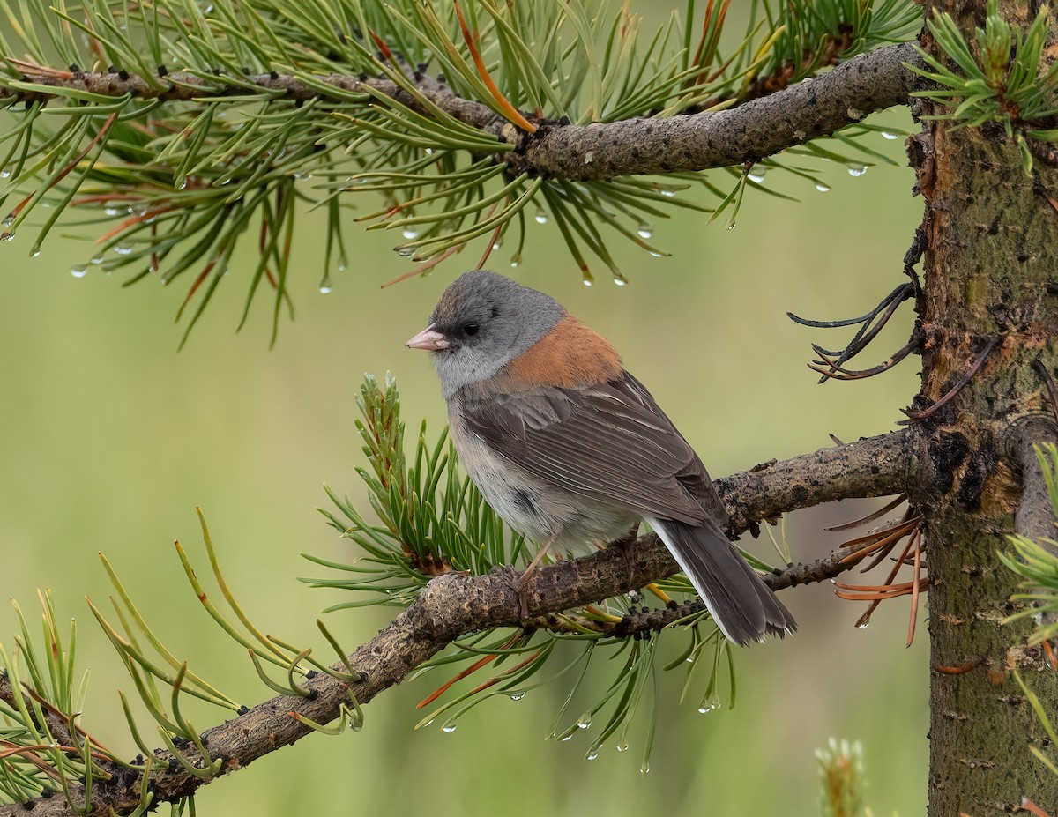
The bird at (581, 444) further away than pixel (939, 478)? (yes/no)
yes
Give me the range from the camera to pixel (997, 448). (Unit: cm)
about 37.3 cm
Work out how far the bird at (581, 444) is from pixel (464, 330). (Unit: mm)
about 72 mm
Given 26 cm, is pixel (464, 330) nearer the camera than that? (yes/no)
no
